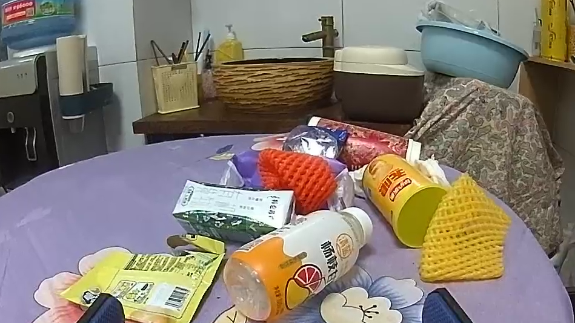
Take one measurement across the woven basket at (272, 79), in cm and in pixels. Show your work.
True size ~ 14.5 cm
Edges: (272, 59), (274, 112)
Size in pixels = sqrt((274 - 272)**2 + (112 - 59)**2) = 53 px
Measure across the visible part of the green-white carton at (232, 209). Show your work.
True size ~ 5.6 cm
Edges: (229, 242), (235, 187)
Size in pixels = sqrt((235 - 229)**2 + (242 - 187)**2) = 55 px
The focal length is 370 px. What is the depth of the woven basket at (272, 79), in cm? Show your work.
Distance = focal length * true size / size in pixels = 370 * 14.5 / 53 = 101.2 cm
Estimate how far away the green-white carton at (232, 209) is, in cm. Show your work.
Distance = focal length * true size / size in pixels = 370 * 5.6 / 55 = 37.7 cm
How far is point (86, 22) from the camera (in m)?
1.024
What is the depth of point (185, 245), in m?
0.356
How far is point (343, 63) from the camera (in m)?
0.868
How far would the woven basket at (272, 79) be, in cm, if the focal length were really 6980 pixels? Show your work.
Distance = focal length * true size / size in pixels = 6980 * 14.5 / 53 = 1909.6 cm
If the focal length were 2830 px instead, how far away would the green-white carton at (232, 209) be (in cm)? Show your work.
Distance = focal length * true size / size in pixels = 2830 * 5.6 / 55 = 288.1 cm
